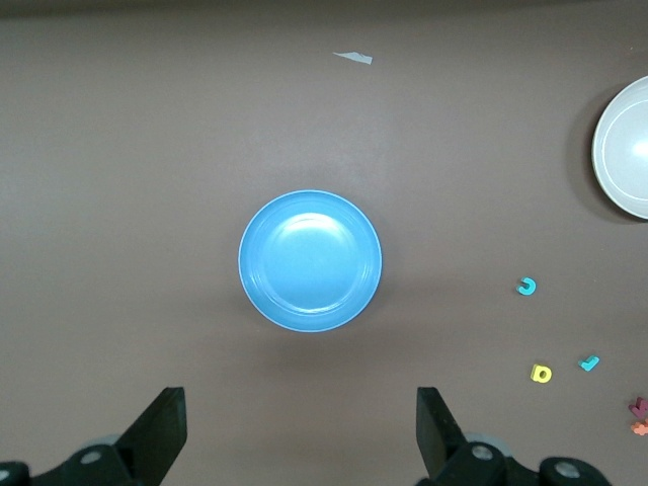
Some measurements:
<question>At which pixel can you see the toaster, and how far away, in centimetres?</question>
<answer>can't see any toaster</answer>
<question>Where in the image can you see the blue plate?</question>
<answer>309,260</answer>
